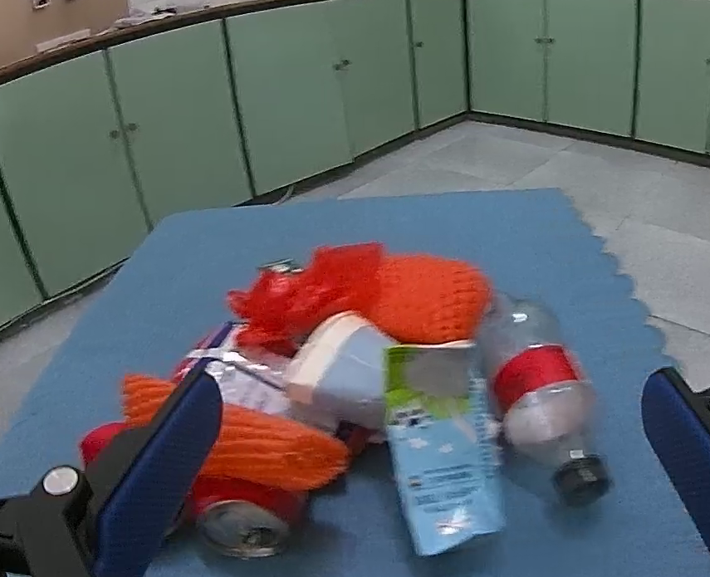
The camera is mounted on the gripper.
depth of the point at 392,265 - 0.38 m
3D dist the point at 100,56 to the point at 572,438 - 1.59 m
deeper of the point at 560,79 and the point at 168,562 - The point at 560,79
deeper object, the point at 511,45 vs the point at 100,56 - The point at 511,45
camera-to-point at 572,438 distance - 0.26 m
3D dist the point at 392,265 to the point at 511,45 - 2.29 m
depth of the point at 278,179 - 1.94 m
